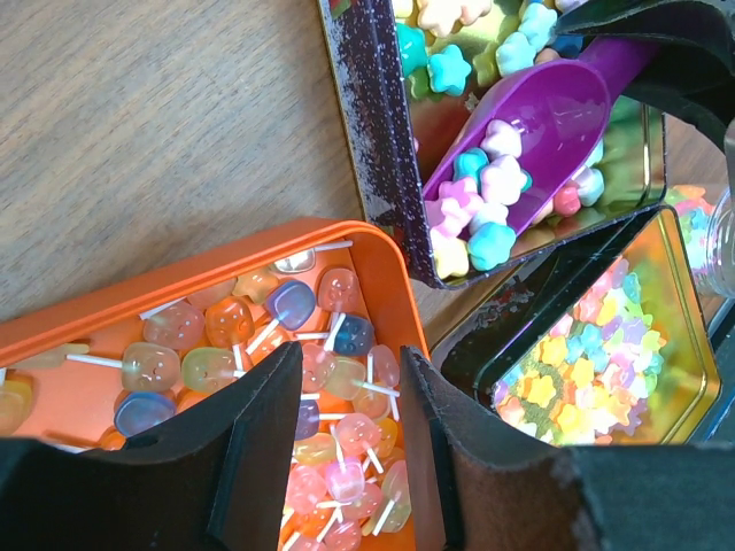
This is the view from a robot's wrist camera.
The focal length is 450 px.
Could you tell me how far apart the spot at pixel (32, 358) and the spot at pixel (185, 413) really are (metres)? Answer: roughly 0.125 metres
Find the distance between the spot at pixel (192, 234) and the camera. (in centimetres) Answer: The depth is 19.3 centimetres.
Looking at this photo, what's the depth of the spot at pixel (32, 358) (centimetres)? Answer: Approximately 16.9 centimetres.
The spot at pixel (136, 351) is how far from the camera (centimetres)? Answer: Maybe 18.4 centimetres.
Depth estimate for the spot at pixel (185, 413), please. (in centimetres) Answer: That's 8.7 centimetres.
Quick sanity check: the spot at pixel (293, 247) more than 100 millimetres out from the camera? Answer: Yes.
